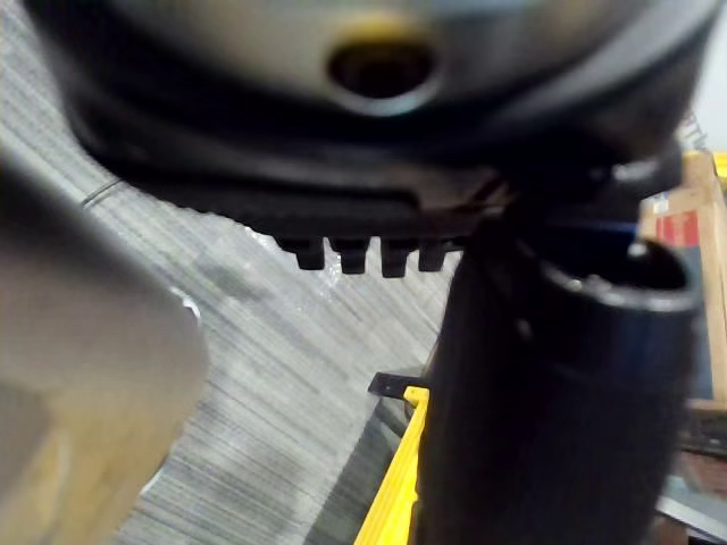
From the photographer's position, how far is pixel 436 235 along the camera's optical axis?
68 mm

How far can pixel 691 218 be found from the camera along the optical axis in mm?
712

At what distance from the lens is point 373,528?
58.8cm

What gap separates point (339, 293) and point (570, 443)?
2.635 ft

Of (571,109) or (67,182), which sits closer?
(571,109)

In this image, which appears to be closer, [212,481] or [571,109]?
[571,109]

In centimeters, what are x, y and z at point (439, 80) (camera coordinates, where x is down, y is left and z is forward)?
(-2.6, -0.7, 4.1)

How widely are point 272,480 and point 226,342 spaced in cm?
30.1

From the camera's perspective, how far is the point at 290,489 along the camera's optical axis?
717 mm

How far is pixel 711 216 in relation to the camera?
68.7 centimetres

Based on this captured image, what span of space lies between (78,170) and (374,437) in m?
0.800

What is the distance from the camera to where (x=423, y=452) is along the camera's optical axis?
0.232ft

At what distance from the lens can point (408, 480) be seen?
24.76 inches

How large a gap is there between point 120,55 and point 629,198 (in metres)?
0.070

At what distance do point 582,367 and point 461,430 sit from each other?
0.074 ft

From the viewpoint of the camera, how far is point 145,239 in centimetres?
58.2

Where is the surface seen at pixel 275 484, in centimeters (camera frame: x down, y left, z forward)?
(39.4, 21.1, 69.7)

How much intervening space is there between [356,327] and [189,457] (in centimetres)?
43.1

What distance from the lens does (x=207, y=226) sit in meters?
0.650

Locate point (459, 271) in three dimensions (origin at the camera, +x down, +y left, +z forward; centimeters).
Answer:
(-0.4, -1.5, 6.2)

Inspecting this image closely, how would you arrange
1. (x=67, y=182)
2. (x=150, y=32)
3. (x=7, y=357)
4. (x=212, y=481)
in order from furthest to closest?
(x=212, y=481) > (x=67, y=182) > (x=7, y=357) > (x=150, y=32)

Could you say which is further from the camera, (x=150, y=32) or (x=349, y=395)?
(x=349, y=395)

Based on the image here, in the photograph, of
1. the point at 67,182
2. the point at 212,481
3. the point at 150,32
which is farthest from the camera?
the point at 212,481
